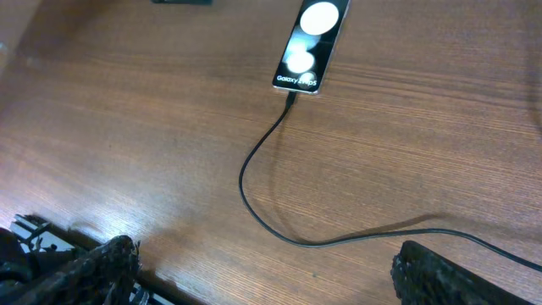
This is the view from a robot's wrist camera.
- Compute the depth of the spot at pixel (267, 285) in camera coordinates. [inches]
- 12.7 inches
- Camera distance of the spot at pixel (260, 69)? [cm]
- 42.0 centimeters
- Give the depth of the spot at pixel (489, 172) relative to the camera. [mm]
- 280 millimeters
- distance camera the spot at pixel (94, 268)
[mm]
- 73 millimeters
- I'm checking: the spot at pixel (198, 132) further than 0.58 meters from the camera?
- no
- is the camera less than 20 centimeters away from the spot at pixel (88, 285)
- yes
